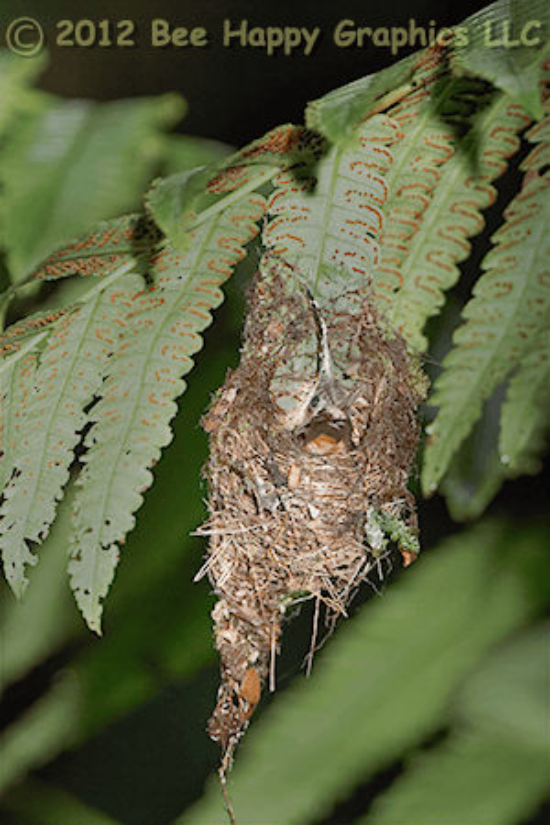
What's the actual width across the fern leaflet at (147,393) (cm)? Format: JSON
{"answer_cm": 2.8}
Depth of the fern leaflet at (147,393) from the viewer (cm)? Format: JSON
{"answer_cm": 29.4}
